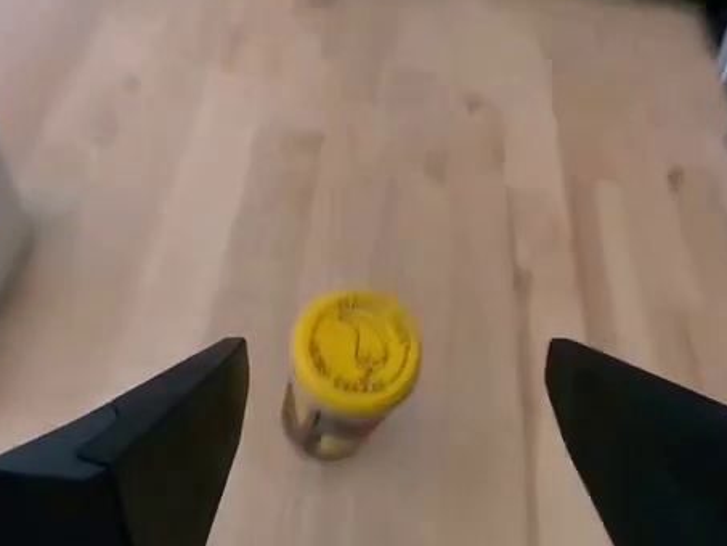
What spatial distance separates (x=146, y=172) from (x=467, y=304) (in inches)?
8.99

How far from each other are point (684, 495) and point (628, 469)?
1.2 centimetres

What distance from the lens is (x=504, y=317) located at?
335 mm

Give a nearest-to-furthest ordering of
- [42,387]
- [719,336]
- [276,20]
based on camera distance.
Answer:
[42,387] < [719,336] < [276,20]

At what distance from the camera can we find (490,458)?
0.947ft

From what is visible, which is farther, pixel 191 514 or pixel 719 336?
pixel 719 336

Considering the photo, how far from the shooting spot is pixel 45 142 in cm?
34.0

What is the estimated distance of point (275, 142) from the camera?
1.227ft

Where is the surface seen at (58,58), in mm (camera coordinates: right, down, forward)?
(-227, -159, 378)

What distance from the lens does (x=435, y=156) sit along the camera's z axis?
39.4 centimetres

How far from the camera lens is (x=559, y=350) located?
0.105m

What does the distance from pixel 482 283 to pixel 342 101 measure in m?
0.179

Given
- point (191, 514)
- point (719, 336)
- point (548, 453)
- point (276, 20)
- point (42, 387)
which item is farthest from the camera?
point (276, 20)

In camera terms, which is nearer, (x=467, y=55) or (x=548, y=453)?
(x=548, y=453)

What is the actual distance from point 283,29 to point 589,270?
311 millimetres

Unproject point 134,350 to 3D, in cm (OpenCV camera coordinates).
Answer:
(-12.7, 4.3, 28.3)

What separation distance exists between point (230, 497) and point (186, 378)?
0.202 metres

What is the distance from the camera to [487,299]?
0.339m

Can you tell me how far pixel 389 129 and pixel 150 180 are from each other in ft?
0.585

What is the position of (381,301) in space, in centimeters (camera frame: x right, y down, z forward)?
(0.7, 1.1, 20.1)

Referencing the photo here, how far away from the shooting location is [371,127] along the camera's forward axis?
1.302 ft

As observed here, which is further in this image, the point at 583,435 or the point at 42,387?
the point at 42,387

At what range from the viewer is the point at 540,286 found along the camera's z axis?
0.351 metres
